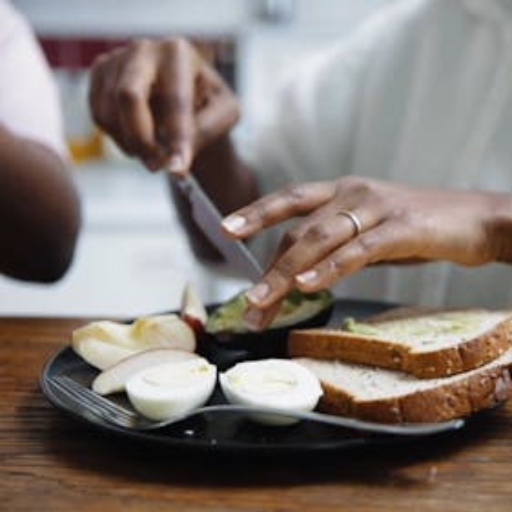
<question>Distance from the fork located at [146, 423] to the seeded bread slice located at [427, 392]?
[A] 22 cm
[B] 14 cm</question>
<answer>[B]</answer>
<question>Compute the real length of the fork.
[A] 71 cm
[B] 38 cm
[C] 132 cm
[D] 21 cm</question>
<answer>[D]</answer>
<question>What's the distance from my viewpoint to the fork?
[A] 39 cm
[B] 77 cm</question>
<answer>[B]</answer>
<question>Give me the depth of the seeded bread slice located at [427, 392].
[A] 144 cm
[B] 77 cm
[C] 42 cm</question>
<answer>[B]</answer>
